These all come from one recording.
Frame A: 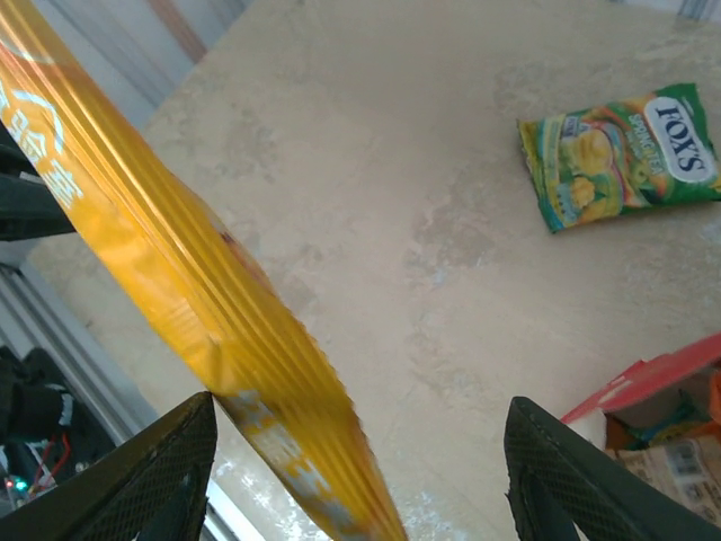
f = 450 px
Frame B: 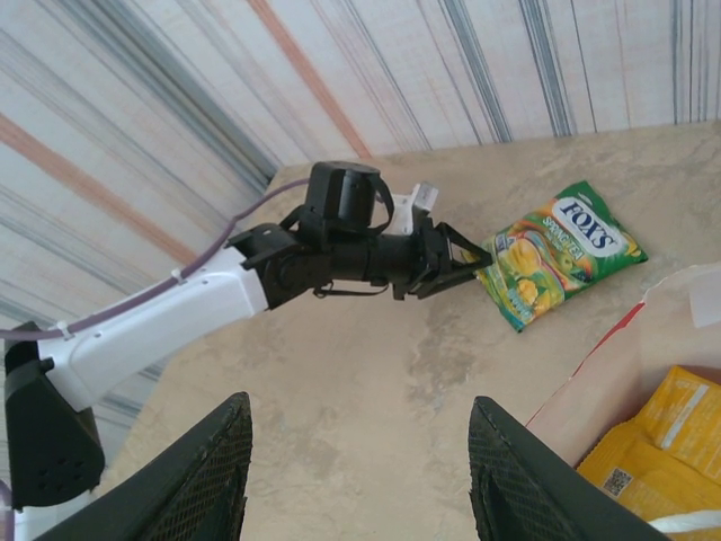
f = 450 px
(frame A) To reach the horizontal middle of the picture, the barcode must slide left.
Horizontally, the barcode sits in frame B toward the right.
